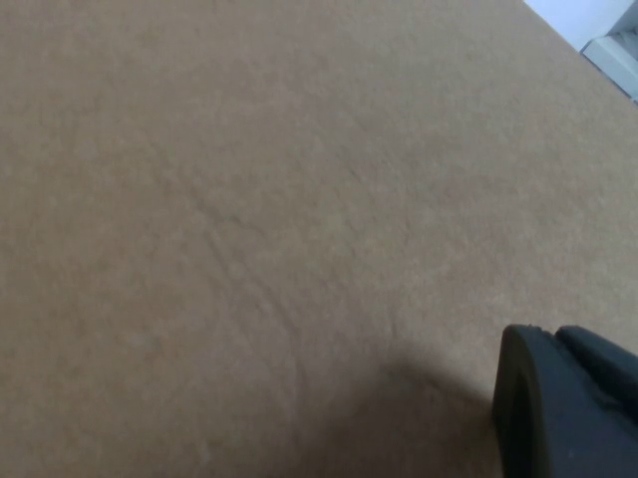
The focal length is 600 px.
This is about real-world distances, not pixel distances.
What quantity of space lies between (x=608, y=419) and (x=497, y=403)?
33 mm

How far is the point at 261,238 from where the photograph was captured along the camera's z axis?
12.9 centimetres

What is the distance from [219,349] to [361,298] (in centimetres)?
3.3

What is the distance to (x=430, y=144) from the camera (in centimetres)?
16.8

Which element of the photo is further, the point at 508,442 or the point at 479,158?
the point at 479,158

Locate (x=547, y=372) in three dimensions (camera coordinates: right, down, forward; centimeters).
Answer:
(3.6, 2.0, 9.6)

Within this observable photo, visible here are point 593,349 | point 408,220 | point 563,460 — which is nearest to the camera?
point 563,460

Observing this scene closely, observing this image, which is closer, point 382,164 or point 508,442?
point 508,442

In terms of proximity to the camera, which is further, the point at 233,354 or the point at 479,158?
the point at 479,158

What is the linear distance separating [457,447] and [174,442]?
0.172ft

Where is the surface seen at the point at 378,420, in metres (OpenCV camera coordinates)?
(0.011, 0.033, 0.113)

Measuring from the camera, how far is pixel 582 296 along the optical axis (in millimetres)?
152

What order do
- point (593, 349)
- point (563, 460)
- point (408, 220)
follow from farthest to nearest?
point (408, 220) → point (593, 349) → point (563, 460)

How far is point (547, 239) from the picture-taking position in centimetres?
16.1

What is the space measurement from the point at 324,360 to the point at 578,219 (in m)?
0.095

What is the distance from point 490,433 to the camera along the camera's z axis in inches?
4.69

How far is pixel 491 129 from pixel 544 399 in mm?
113

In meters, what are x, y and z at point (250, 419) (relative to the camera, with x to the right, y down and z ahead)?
(-0.012, 0.030, 0.105)

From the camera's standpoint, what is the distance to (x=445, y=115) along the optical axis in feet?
0.590

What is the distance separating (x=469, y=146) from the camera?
0.572 feet

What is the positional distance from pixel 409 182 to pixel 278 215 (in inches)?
1.57

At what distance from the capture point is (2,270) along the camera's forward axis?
106mm

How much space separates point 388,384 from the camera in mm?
118
